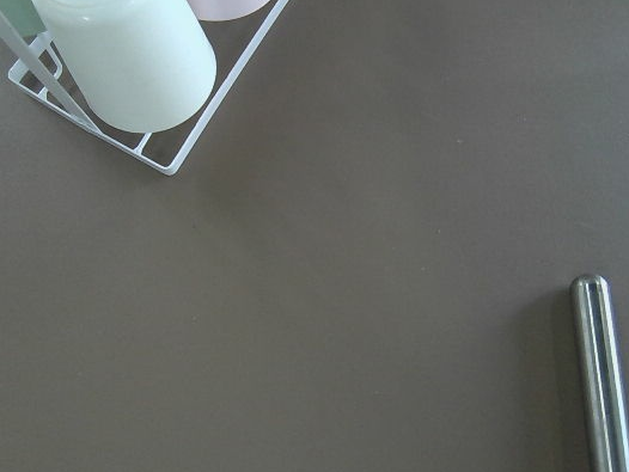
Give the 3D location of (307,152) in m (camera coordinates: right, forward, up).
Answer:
(-0.005, 0.394, 0.060)

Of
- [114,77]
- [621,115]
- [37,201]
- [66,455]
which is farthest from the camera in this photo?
[621,115]

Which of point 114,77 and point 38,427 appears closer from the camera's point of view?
point 114,77

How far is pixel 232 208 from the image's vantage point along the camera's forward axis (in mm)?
383

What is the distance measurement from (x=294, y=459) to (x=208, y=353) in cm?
8.6

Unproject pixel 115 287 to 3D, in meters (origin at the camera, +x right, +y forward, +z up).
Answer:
(-0.132, 0.370, -0.034)

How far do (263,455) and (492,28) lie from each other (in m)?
0.346

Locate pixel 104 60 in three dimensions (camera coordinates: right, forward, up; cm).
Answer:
(-9.6, 25.0, 8.0)

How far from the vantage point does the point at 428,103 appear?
15.96 inches

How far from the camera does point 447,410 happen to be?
365 mm

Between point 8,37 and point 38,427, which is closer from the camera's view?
point 8,37

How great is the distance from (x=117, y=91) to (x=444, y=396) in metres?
0.270

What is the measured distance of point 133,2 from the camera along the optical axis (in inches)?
9.17

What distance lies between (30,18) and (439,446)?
1.151ft

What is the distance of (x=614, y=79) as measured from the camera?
41.7 cm

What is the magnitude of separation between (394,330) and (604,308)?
136 mm

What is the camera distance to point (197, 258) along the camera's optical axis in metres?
0.376

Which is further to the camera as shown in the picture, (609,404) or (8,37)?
(609,404)

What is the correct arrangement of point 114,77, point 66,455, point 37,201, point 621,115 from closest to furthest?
point 114,77 < point 66,455 < point 37,201 < point 621,115

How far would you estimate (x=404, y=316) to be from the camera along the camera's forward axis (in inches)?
14.77

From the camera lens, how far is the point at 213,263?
0.376 meters

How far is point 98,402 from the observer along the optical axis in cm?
35.5

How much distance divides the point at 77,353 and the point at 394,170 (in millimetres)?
246
